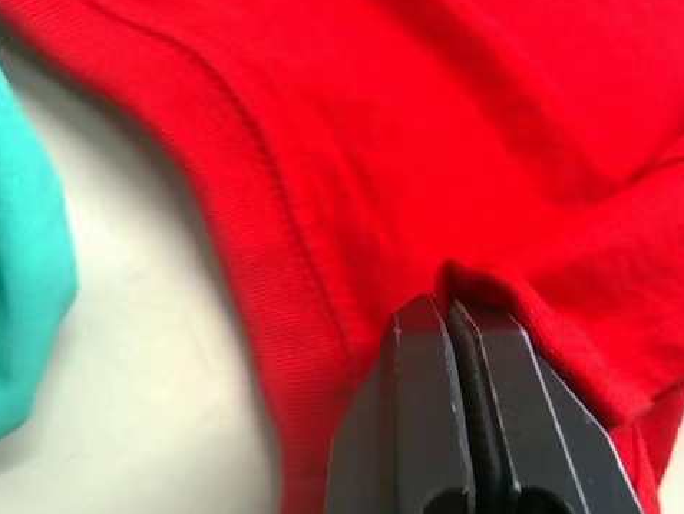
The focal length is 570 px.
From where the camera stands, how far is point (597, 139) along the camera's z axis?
0.16 metres

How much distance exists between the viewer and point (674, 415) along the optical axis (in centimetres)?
12.4

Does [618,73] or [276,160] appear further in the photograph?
[618,73]

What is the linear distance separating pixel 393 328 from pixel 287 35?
0.07 meters

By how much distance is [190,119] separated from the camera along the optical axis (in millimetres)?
102

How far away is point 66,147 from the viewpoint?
10.4cm

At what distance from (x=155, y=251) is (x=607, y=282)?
0.09 metres

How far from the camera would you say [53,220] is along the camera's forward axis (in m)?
0.09

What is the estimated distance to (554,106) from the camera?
0.490 feet

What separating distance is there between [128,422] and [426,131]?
8.7 centimetres

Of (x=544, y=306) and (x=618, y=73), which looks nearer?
(x=544, y=306)

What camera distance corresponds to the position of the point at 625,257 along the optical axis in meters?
0.12

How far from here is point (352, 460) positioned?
6.2 cm

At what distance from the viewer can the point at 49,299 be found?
8.6 centimetres

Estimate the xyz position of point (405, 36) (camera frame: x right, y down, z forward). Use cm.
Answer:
(1.6, -5.5, 14.1)

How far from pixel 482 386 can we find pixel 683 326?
7.9cm

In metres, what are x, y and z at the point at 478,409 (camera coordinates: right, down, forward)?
(0.016, 0.018, 0.064)

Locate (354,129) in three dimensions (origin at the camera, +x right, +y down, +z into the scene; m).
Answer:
(0.003, -0.026, 0.118)

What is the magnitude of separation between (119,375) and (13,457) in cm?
1.9

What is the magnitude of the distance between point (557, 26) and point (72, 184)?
0.485ft
